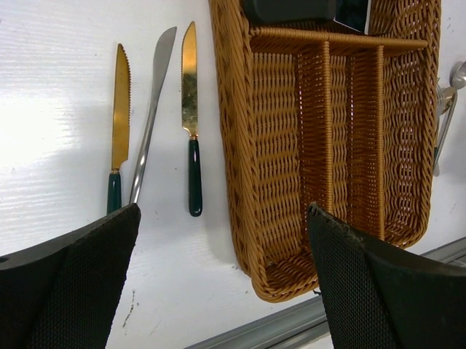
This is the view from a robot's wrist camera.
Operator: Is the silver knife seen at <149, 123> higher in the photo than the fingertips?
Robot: yes
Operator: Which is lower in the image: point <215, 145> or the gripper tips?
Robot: the gripper tips
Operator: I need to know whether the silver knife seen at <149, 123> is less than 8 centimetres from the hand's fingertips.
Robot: no
